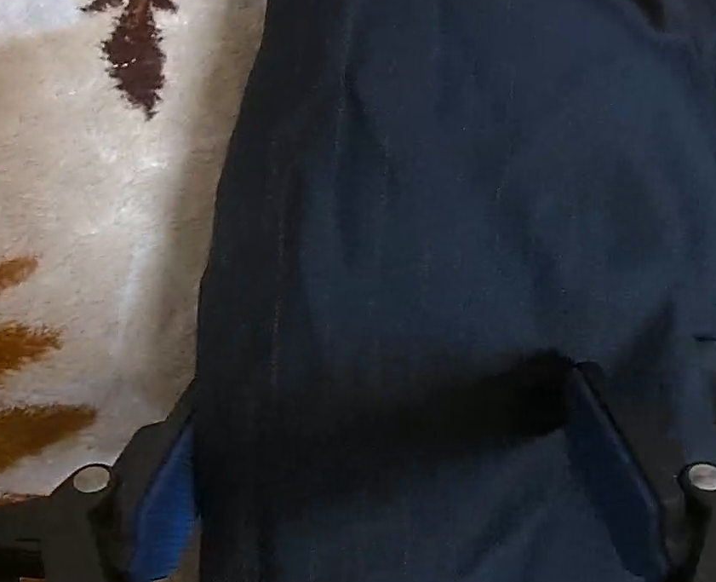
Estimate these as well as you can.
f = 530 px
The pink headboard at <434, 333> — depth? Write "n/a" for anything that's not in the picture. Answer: n/a
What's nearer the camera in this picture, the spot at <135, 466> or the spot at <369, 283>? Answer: The spot at <135, 466>
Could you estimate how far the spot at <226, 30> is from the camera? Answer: 12.7 cm
